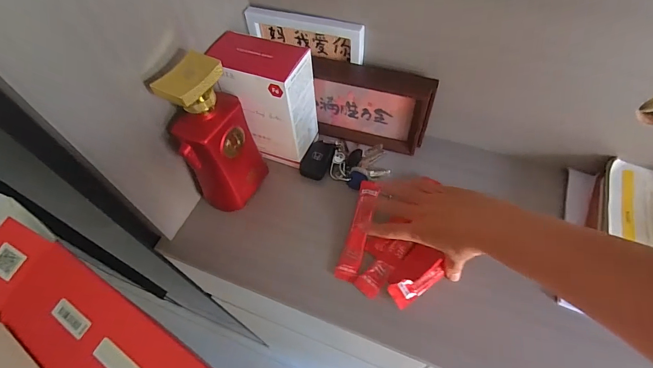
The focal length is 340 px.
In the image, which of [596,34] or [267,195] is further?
[596,34]

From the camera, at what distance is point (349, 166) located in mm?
526

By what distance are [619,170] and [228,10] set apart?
22.20 inches

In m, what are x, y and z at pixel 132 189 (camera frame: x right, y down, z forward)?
(-0.219, 0.006, 0.383)

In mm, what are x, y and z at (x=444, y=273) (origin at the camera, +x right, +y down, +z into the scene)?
(148, 113, 426)

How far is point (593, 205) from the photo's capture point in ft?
1.502

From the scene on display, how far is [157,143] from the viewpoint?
1.293ft

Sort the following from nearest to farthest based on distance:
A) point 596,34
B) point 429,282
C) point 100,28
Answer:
point 100,28 < point 429,282 < point 596,34

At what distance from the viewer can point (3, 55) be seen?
234mm

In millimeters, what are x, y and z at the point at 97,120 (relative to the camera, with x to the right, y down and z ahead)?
(-213, -59, 314)

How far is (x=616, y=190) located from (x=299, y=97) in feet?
1.411

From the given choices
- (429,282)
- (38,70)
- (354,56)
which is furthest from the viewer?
(354,56)

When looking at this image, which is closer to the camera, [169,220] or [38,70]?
[38,70]

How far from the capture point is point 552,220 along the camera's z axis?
282 mm

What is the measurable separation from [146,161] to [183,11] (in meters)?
0.175

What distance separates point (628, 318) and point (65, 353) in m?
0.389

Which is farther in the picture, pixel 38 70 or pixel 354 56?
pixel 354 56

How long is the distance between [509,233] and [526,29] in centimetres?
59.4

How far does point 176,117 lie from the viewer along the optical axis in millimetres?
402

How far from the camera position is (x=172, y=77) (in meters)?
0.345

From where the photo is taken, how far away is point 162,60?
37.0cm

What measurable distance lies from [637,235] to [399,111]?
32.5 cm

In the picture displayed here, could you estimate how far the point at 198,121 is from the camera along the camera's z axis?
0.394 meters
